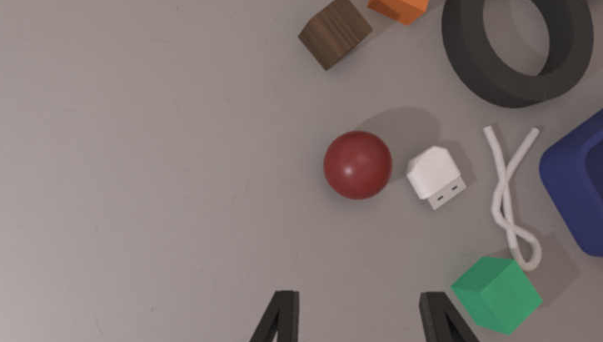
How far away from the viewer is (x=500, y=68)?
0.338 meters

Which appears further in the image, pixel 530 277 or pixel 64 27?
pixel 530 277

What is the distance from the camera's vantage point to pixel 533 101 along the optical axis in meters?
0.344

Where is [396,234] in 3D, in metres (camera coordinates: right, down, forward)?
(0.063, 0.043, 0.331)

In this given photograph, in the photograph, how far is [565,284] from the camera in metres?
0.362

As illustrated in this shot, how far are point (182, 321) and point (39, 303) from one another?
7.8 cm

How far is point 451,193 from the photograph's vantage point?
0.334m

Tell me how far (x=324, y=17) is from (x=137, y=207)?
0.521 ft

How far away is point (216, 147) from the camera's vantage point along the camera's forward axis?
0.305 meters

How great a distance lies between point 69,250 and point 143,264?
41mm

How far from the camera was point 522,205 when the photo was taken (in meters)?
0.359

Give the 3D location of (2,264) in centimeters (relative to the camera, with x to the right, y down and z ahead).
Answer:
(-16.1, 5.1, 26.8)

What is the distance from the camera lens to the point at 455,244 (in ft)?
1.120

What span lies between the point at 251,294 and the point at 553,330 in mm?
222

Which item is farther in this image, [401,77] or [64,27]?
[401,77]

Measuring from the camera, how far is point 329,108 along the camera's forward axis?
327 mm
